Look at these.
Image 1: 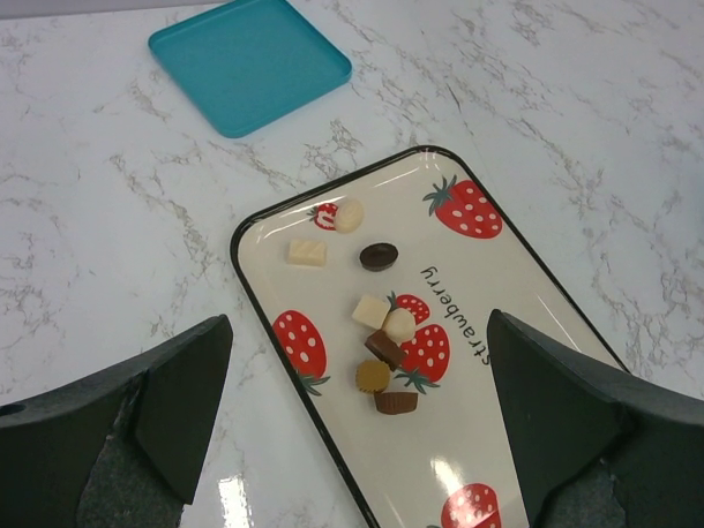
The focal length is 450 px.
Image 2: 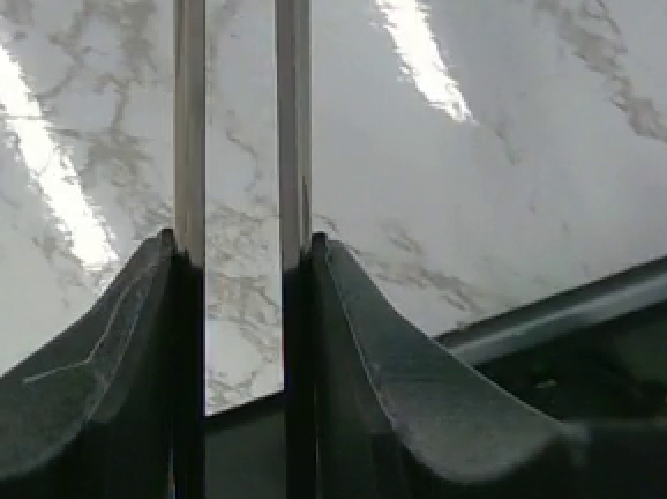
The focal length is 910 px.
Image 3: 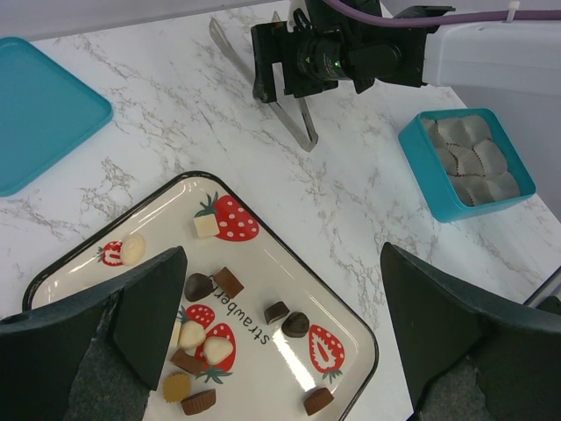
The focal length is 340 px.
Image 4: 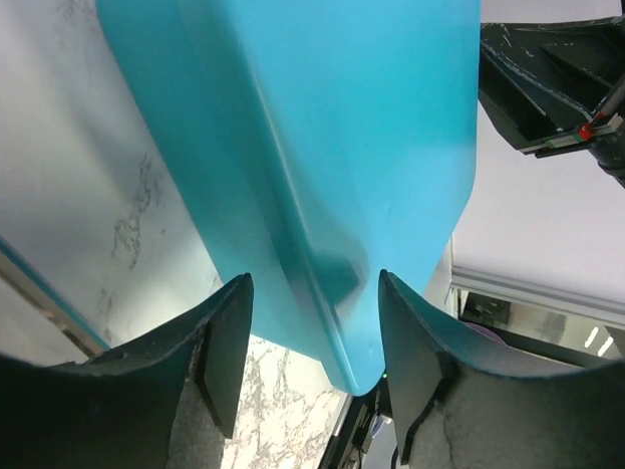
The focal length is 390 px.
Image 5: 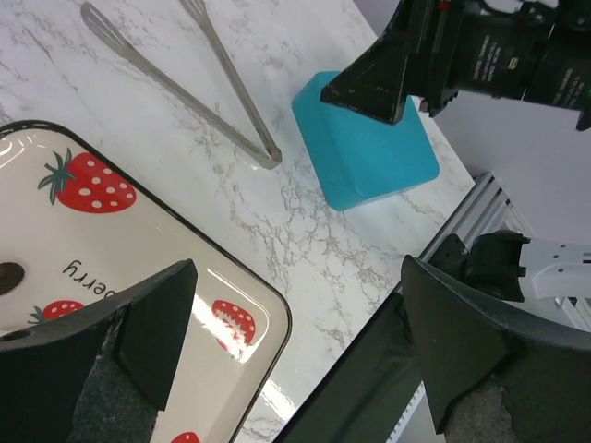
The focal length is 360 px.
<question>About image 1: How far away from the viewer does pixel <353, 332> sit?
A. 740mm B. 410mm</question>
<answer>B</answer>
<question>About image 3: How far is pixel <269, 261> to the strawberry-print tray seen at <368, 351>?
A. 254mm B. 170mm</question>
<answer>B</answer>
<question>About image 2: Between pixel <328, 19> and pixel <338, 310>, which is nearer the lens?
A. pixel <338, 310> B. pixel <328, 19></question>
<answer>A</answer>
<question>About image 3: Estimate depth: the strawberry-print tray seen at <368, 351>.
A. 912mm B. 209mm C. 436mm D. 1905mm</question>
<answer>C</answer>
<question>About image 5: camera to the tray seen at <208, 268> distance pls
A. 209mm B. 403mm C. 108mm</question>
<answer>B</answer>
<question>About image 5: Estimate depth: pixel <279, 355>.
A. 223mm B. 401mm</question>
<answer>B</answer>
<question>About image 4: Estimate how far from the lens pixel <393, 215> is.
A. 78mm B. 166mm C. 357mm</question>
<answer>B</answer>
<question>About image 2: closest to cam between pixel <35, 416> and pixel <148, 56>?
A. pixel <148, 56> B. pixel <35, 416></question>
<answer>B</answer>
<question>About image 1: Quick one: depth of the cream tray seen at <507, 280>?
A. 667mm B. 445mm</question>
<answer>B</answer>
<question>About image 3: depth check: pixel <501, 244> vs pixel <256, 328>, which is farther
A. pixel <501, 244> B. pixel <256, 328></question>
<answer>A</answer>
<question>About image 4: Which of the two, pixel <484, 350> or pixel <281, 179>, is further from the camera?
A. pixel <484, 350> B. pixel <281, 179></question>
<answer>B</answer>
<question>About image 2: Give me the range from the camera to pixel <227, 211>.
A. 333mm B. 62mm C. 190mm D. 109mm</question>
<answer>A</answer>
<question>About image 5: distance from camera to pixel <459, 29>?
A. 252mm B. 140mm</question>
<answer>A</answer>
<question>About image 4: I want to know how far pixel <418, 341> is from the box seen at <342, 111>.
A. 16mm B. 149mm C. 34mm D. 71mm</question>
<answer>D</answer>
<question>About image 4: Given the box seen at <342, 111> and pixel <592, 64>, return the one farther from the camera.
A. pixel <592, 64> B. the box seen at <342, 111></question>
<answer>A</answer>
